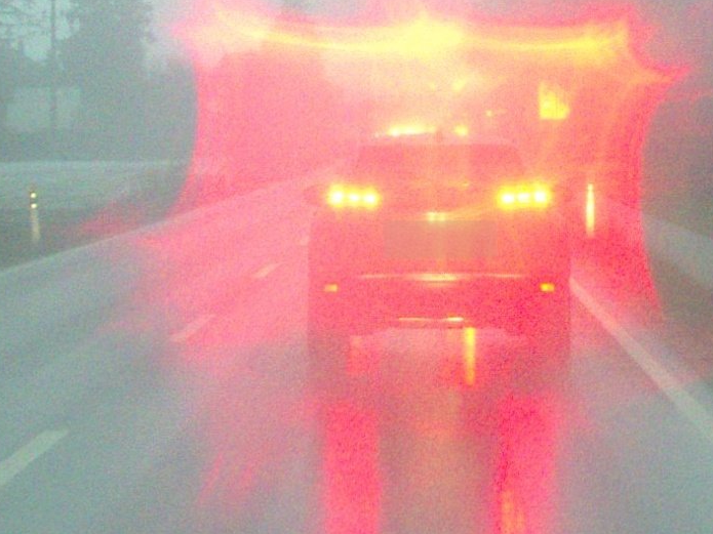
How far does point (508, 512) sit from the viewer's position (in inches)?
879

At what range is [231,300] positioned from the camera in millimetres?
22250

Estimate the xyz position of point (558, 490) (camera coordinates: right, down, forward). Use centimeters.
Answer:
(128, 141, 2229)

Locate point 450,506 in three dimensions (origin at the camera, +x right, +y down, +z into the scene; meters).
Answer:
(0.59, 1.50, 22.15)

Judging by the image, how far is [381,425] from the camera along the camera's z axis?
22349 mm

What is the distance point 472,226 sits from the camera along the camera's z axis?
22.1 m

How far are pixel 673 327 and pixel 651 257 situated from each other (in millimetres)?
464

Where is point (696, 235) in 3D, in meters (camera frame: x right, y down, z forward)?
(2.15, -0.20, 22.22)

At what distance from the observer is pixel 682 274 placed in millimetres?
22239

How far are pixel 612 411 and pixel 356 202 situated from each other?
209 centimetres

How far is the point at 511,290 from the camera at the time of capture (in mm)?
22176

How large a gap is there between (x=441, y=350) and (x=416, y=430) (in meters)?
0.54

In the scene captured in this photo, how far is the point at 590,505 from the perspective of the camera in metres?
22.3

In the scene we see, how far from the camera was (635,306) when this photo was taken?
73.0 ft

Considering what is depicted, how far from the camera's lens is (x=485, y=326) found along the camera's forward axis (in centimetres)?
2232

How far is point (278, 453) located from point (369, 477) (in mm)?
607

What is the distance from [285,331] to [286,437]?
67 centimetres

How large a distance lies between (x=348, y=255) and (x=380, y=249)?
210 millimetres
